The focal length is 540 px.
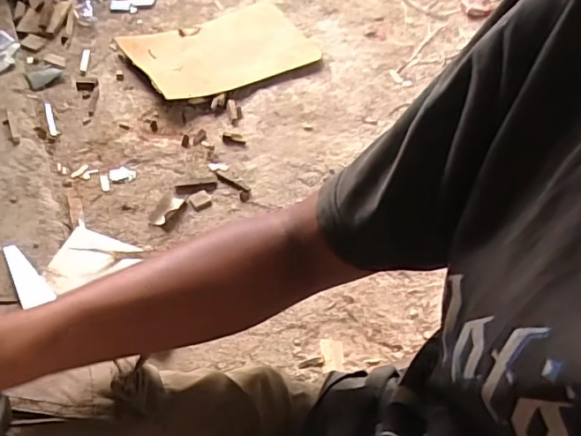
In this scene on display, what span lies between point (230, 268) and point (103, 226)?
38.71 inches

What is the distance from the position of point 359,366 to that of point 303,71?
1.010m

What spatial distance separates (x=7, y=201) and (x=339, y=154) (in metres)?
0.878

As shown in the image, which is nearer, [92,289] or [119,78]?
[92,289]

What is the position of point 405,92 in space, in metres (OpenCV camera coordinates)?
(0.326, -0.363, 1.739)

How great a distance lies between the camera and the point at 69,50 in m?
1.728

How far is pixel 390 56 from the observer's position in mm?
1814

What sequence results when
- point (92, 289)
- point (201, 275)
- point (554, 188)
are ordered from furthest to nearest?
point (201, 275), point (92, 289), point (554, 188)

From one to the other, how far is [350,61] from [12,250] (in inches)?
45.61

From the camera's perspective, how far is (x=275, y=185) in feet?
4.675

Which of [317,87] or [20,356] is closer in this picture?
[20,356]

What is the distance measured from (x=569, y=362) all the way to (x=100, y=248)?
43.22 inches

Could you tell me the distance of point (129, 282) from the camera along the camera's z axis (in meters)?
0.337

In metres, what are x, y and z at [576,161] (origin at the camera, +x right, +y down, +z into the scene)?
(0.115, -0.021, 0.250)

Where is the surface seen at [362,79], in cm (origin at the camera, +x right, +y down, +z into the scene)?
(19.8, -39.9, 171.8)

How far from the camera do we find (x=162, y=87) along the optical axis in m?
1.613

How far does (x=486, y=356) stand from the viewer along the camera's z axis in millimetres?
272

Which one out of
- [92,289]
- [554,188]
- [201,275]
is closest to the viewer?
[554,188]

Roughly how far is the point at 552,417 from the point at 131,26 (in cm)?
186.9

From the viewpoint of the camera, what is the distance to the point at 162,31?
1.819 m

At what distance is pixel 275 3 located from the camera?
2014 mm

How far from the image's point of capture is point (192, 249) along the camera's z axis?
0.378 meters

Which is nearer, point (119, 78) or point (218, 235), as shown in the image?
point (218, 235)
